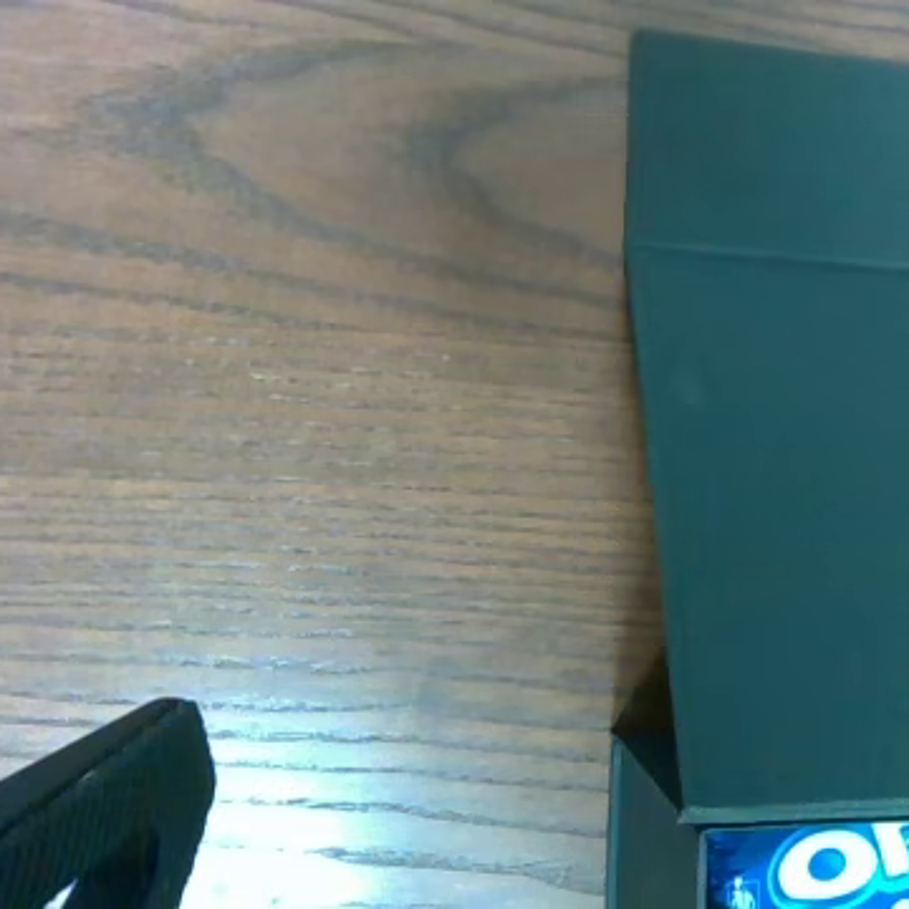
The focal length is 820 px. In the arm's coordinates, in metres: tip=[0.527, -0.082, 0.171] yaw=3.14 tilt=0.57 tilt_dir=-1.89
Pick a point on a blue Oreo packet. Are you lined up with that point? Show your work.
Blue Oreo packet: at (872, 862)
Where the gripper would land: (469, 601)
Gap right in the image ~ 0.119 m
Gap up in the image ~ -0.076 m
Image right, in the arm's axes = (cos(yaw), sin(yaw)) = (cos(3.14), sin(3.14)) = (-1.000, 0.002)
Image up, in the arm's axes = (-sin(yaw), cos(yaw)) = (-0.002, -1.000)
Move = gap right * image right + gap up * image up = 0.119 * (-1.000, 0.002) + (-0.076) * (-0.002, -1.000) = (-0.119, 0.076) m
Target = tip + move = (0.527, -0.082) + (-0.119, 0.076) = (0.408, -0.006) m
Length of the move = sqrt((-0.119)**2 + 0.076**2) = 0.141 m
Lined up (within 0.02 m)? 0.141 >= 0.02, so no
